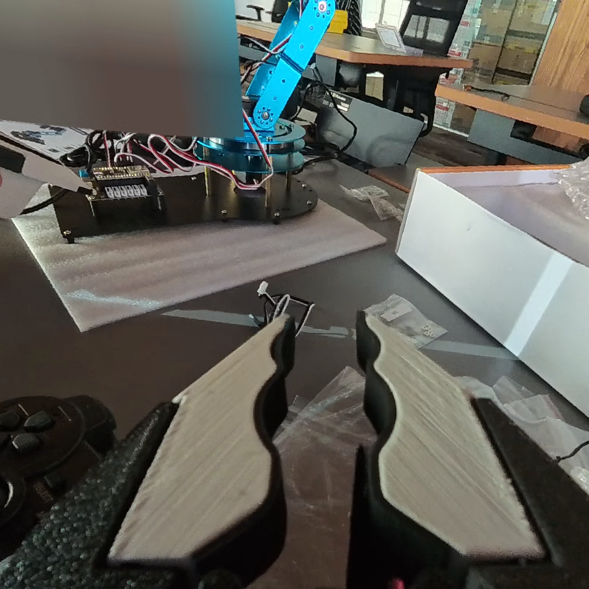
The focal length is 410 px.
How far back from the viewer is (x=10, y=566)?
0.06m

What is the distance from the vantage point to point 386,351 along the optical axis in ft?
0.36

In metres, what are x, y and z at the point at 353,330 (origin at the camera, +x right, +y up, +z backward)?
(0.048, -0.031, -0.325)

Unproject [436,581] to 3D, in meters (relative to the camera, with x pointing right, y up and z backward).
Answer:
(0.020, -0.041, -0.051)

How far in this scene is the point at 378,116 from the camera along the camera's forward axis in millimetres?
784

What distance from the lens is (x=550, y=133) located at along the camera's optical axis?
4.313 feet

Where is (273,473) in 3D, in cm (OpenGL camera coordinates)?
(-0.4, -3.4, -7.3)

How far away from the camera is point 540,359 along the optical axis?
0.28 metres

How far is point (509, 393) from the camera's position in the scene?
249 millimetres

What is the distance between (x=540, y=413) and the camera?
0.780 feet

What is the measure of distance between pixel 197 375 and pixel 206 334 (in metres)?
0.04

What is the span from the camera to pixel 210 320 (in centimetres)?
32.5

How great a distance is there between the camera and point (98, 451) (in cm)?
19.0
